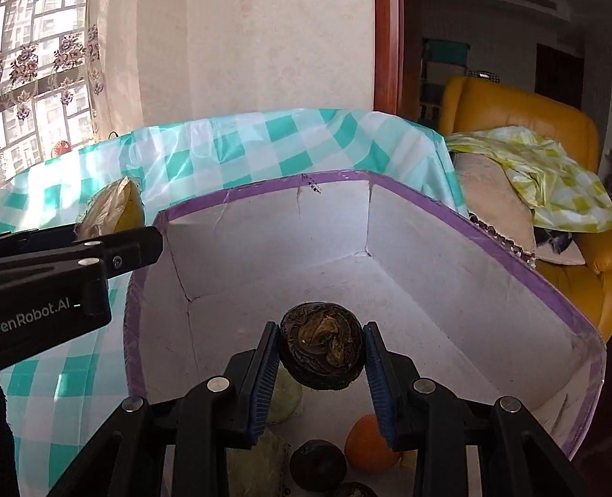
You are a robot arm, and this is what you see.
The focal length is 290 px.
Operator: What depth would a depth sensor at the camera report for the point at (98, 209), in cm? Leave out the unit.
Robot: 12.4
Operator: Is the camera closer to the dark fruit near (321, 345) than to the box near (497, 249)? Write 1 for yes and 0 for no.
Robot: 1
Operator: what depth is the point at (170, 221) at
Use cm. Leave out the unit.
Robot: 25.8
